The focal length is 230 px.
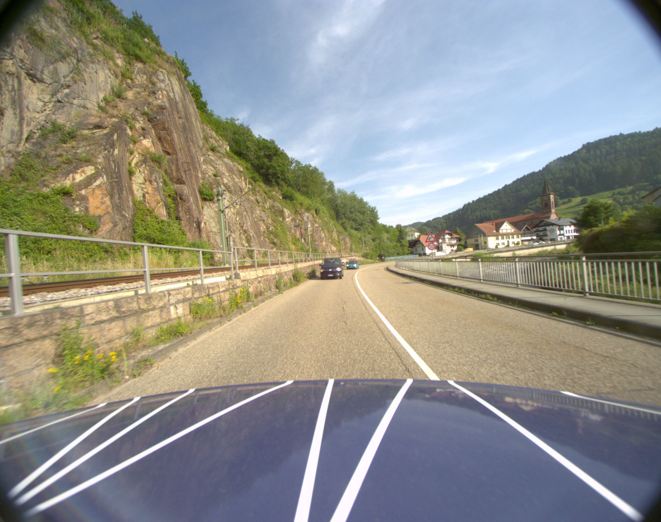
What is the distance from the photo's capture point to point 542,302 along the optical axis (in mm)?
6413

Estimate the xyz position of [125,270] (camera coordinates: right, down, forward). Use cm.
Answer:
(-1033, 32, 1162)

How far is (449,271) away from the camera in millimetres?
14735

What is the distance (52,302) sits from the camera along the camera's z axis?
496 centimetres

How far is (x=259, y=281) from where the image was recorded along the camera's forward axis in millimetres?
10902

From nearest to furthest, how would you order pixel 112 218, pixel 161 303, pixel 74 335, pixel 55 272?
pixel 74 335 → pixel 161 303 → pixel 55 272 → pixel 112 218

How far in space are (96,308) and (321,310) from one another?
5.56 m

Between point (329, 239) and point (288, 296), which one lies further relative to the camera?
point (329, 239)

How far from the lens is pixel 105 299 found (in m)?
5.42

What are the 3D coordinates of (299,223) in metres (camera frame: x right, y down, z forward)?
(-6.85, -8.46, 49.03)

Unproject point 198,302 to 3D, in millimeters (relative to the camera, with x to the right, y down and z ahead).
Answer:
(-3563, 1041, 6179)

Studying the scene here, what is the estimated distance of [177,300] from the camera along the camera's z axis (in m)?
5.41

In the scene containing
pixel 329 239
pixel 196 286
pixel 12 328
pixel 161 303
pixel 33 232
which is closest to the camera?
pixel 12 328

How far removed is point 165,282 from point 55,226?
25.0 ft

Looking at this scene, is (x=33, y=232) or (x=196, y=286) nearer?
(x=196, y=286)

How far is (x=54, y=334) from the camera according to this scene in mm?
3058

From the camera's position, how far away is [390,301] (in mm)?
8583

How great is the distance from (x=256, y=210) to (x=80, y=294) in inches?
1347

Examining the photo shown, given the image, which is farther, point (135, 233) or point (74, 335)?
point (135, 233)

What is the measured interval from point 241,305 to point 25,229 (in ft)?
35.7

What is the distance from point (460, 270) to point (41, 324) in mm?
15131

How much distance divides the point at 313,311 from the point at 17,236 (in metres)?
13.0

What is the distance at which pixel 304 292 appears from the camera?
13.1 m
